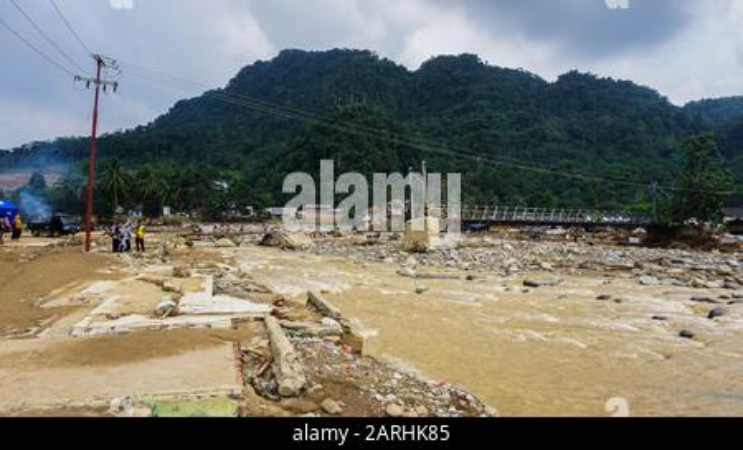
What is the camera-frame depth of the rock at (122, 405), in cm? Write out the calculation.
Edges: (109, 405), (133, 405)
Actual size parallel to the image plane ≈ 20.9 cm
Size in the image = 133 − 109 = 24 px
Focal length ≈ 530 px
Distance from the camera = focal length × actual size / size in the image = 530 × 20.9 / 24 = 461.5 cm
